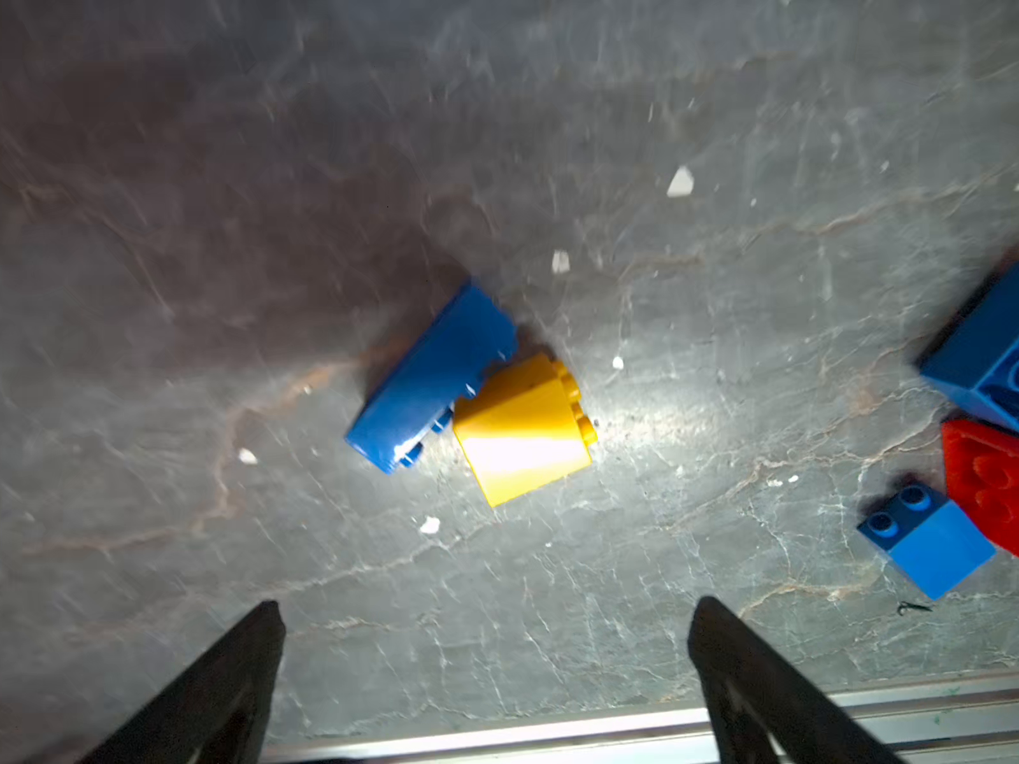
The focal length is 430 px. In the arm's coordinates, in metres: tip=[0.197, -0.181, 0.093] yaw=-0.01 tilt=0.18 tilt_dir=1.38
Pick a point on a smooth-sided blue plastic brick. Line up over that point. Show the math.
Smooth-sided blue plastic brick: pixel (432, 381)
Going straight down, the gripper lands at: (476, 488)
Gap right in the picture ≈ -0.013 m
Gap up in the picture ≈ 0.037 m
Picture right, in the arm's axes = (cos(yaw), sin(yaw)) = (cos(-0.01), sin(-0.01)) = (1.000, -0.010)
Picture up, in the arm's axes = (-sin(yaw), cos(yaw)) = (0.010, 1.000)
Move = gap right × picture right + gap up × picture up = -0.013 × (1.000, -0.010) + 0.037 × (0.010, 1.000) = (-0.013, 0.037) m
Target = tip + move = (0.197, -0.181) + (-0.013, 0.037) = (0.184, -0.144) m
Length of the move = √((-0.013)² + 0.037²) = 0.039 m
Lined up already (within 0.02 m)? 0.039 ≥ 0.02, so no
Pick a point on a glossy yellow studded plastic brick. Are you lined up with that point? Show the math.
Glossy yellow studded plastic brick: pixel (521, 430)
Going straight down, the gripper lands at: (476, 488)
Gap right in the picture ≈ 0.015 m
Gap up in the picture ≈ 0.020 m
Picture right, in the arm's axes = (cos(yaw), sin(yaw)) = (cos(-0.01), sin(-0.01)) = (1.000, -0.010)
Picture up, in the arm's axes = (-sin(yaw), cos(yaw)) = (0.010, 1.000)
Move = gap right × picture right + gap up × picture up = 0.015 × (1.000, -0.010) + 0.020 × (0.010, 1.000) = (0.015, 0.020) m
Target = tip + move = (0.197, -0.181) + (0.015, 0.020) = (0.212, -0.161) m
Length of the move = √(0.015² + 0.020²) = 0.025 m
Lined up (within 0.02 m)? 0.025 ≥ 0.02, so no
